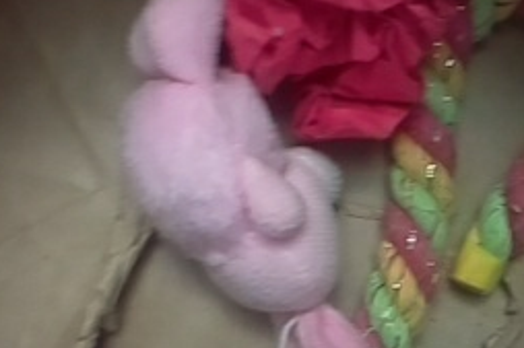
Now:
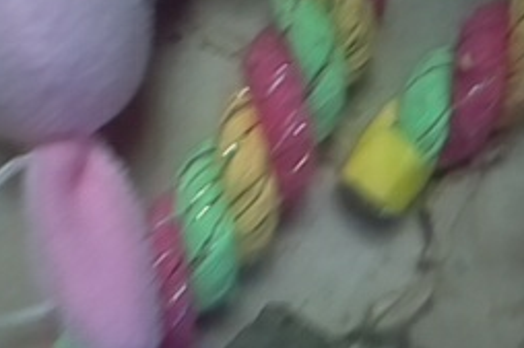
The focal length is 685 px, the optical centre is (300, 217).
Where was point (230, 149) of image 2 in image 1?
[396, 285]
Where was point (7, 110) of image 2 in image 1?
[288, 305]
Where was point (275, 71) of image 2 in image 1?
[409, 234]
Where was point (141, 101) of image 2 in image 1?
hidden
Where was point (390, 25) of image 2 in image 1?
[459, 175]
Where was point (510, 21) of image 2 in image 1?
out of view
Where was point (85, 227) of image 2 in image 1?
out of view
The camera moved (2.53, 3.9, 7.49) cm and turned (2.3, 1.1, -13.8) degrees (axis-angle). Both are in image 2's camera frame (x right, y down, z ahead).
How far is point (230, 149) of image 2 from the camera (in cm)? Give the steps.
Same point in image 1: (396, 285)
Lens distortion: small
Without the rotation = (396, 285) rotated by (-2.3, -1.1, 13.8) degrees = (361, 332)
Disparity in y = 332 − 149 = 183 px
Pixels from centre = 332 − 217 = 115 px
Depth = (focal length × move down − pixels from centre × move ahead) / disparity = (685 × 3.9 − 115 × 7.49) / 183 = (2671.5 − 861.35) / 183 = 1810.15 / 183 = 9.9 cm
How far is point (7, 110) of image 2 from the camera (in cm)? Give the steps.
Same point in image 1: (288, 305)
Lens distortion: small
Without the rotation = (288, 305) rotated by (-2.3, -1.1, 13.8) degrees = (251, 326)
Disparity in x = 251 − 7 = 244 px
Pixels from centre = 251 − 300 = -49 px
Depth = (focal length × move right − pixels from centre × move ahead) / disparity = (685 × 2.53 − (-49) × 7.49) / 244 = (1733.05 − (-367.01)) / 244 = 2100.06 / 244 = 8.6 cm
